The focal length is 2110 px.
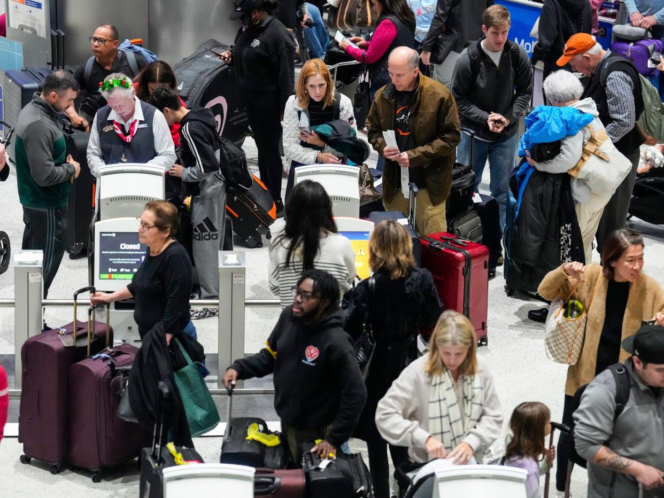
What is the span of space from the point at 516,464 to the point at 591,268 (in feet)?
6.46

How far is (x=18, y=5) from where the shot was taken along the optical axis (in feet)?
76.5

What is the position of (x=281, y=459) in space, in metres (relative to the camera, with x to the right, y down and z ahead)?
(-0.23, 0.95, 9.51)

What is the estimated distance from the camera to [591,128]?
594 inches

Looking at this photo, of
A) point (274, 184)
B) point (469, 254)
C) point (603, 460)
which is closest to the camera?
point (603, 460)

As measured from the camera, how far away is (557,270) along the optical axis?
1073 cm

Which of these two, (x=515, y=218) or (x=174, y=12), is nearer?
(x=515, y=218)

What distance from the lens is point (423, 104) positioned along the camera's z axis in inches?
586

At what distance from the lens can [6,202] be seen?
20516 millimetres

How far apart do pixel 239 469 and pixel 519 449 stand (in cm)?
169

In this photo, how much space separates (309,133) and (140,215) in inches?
65.3

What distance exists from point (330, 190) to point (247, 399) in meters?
1.50

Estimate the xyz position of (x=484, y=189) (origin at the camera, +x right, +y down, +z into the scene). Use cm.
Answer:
(161, -62, 2225)

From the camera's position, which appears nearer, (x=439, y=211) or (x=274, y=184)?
(x=439, y=211)

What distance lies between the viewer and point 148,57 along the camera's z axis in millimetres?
18687

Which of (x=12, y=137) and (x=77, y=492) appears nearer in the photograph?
(x=77, y=492)

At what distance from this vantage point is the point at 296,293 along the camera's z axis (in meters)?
9.44

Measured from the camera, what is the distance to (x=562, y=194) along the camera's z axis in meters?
15.4

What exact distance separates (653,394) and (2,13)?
1891 centimetres

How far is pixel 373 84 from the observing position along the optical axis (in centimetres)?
2050

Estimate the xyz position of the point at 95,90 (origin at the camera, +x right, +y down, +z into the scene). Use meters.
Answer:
(-2.01, -1.36, 17.95)

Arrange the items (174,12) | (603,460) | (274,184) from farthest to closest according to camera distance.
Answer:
1. (174,12)
2. (274,184)
3. (603,460)

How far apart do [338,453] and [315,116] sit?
5942 mm
